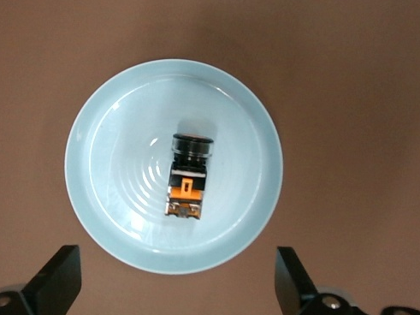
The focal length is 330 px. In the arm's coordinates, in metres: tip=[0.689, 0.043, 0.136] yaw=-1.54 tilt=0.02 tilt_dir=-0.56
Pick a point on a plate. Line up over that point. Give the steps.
Plate: pixel (107, 188)
Where the gripper would land: (185, 207)
Gap right in the image ≈ -0.071 m
Gap up in the image ≈ 0.012 m
Image right, in the arm's axes = (cos(yaw), sin(yaw)) = (cos(-1.54), sin(-1.54)) = (0.031, -1.000)
Image up, in the arm's axes = (-sin(yaw), cos(yaw)) = (1.000, 0.031)
Move = gap right × image right + gap up × image up = -0.071 × (0.031, -1.000) + 0.012 × (1.000, 0.031) = (0.010, 0.071) m
New position = tip + move = (0.689, 0.043) + (0.010, 0.071) = (0.699, 0.114) m
Length of the move = √(0.010² + 0.071²) = 0.072 m
Already lined up (within 0.02 m)? 0.072 ≥ 0.02, so no
